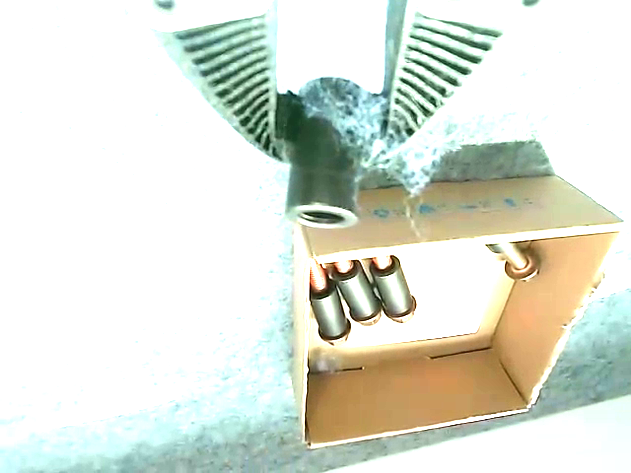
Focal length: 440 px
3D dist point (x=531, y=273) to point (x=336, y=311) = 11.9 centimetres
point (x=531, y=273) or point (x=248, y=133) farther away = Point (x=531, y=273)
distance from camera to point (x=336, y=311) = 25.9 centimetres
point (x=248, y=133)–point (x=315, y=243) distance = 9.2 centimetres
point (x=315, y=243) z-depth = 19.5 centimetres
